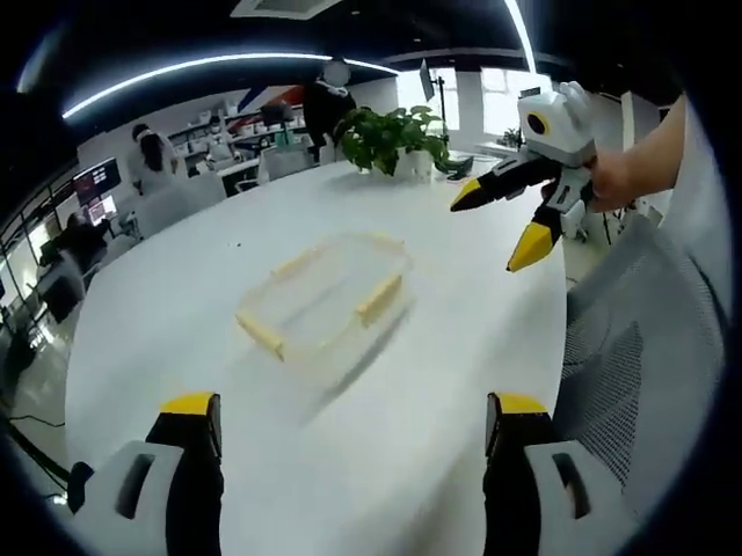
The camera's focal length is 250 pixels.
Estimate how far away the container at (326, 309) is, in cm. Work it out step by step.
True size: about 13.7 cm
Opposite edges: (295, 259), (383, 346)
Size in pixels = sqrt((383 - 295)^2 + (346 - 259)^2) = 124 px
Depth = focal length * true size / size in pixels = 250 * 13.7 / 124 = 27.6 cm
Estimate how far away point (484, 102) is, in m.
3.564
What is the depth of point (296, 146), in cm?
249.6
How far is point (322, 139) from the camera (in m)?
1.366
